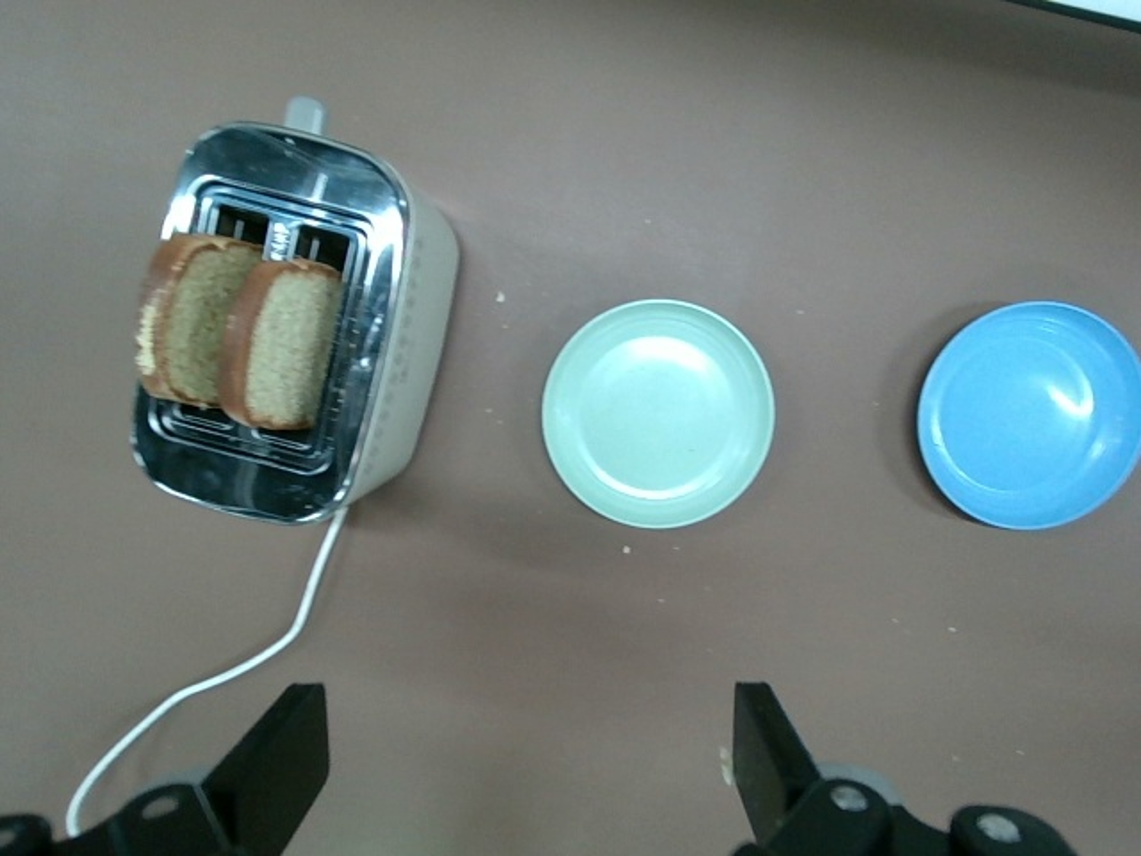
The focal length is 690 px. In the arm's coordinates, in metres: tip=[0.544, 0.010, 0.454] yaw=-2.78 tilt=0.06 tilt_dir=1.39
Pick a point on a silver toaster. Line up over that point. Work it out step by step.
Silver toaster: pixel (400, 355)
Where the gripper would land: (580, 435)
Gap right in the picture ≈ -0.120 m
Gap up in the picture ≈ 0.076 m
Picture right, in the arm's axes = (cos(yaw), sin(yaw)) = (cos(-2.78), sin(-2.78)) = (-0.935, -0.354)
Picture up, in the arm's axes = (-sin(yaw), cos(yaw)) = (0.354, -0.935)
Move = gap right × picture right + gap up × picture up = -0.120 × (-0.935, -0.354) + 0.076 × (0.354, -0.935) = (0.139, -0.029) m
Goal = tip + move = (0.544, 0.010) + (0.139, -0.029) = (0.683, -0.019) m
Distance to move = √(0.139² + (-0.029)²) = 0.142 m
Lined up already (within 0.02 m)? 0.142 ≥ 0.02, so no
